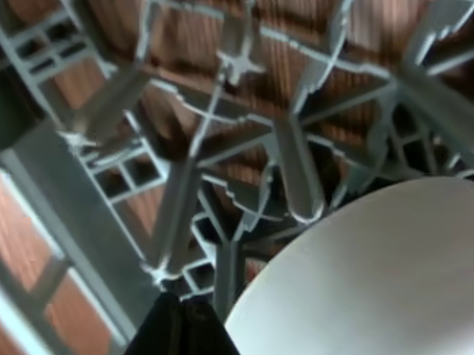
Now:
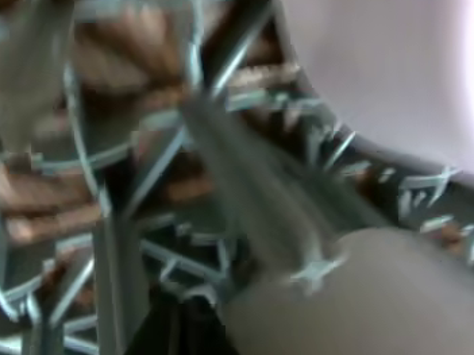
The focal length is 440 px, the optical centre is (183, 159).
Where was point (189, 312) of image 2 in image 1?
on the gripper
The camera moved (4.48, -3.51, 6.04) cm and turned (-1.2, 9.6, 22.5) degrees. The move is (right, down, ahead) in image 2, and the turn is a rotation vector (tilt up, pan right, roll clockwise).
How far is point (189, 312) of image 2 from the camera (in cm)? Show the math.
Match in image 1: it moves with the camera, so can't triangulate
Estimated depth ~ 8.2 cm
